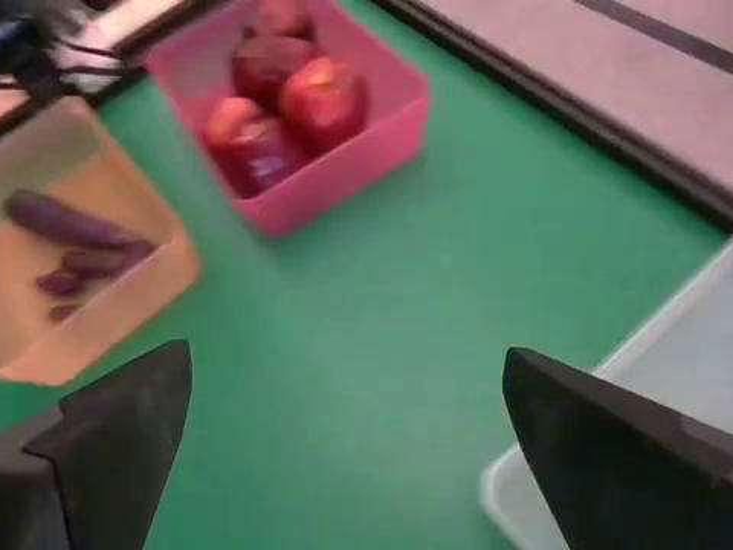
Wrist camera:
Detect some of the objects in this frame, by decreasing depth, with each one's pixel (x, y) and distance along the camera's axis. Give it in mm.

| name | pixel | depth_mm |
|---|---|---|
| pink plastic bin | [191, 64] | 538 |
| purple eggplant | [38, 213] | 476 |
| purple eggplant | [60, 283] | 456 |
| red apple | [260, 66] | 450 |
| red apple | [326, 101] | 398 |
| red apple | [255, 153] | 389 |

